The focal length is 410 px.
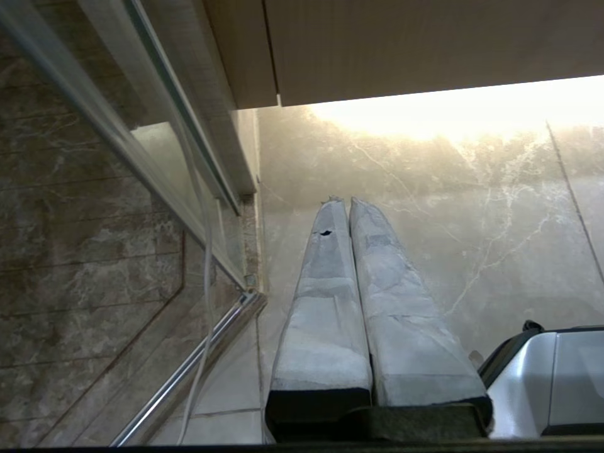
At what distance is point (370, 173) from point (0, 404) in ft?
2.295

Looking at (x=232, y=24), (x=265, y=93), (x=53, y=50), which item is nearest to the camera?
(x=53, y=50)

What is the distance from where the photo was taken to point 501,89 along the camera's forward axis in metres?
0.783

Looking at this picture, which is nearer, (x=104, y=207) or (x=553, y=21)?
(x=553, y=21)

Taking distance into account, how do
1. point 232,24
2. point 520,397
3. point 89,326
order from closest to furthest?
point 520,397
point 232,24
point 89,326

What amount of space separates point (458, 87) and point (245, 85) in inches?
11.54

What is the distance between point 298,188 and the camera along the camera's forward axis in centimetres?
74.8

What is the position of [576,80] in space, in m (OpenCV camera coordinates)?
(0.517, -0.275, 0.750)

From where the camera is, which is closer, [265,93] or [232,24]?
[232,24]

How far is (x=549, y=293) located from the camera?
0.657 m

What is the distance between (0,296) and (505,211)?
2.863 feet

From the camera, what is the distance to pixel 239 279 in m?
0.608

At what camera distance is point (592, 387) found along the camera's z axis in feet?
1.283

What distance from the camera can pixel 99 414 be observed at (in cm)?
59.8

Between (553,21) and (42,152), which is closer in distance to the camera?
(553,21)

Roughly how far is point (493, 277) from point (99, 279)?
2.164 ft

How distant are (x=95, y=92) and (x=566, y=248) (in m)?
0.739

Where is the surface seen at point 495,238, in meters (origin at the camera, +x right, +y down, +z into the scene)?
(0.336, 0.020, 0.695)

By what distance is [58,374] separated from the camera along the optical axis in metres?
0.620

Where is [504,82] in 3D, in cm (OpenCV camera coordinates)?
(28.4, -20.3, 56.3)

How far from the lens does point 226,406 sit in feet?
2.022

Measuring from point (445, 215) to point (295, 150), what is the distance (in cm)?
30.1

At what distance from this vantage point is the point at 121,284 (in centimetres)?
67.4
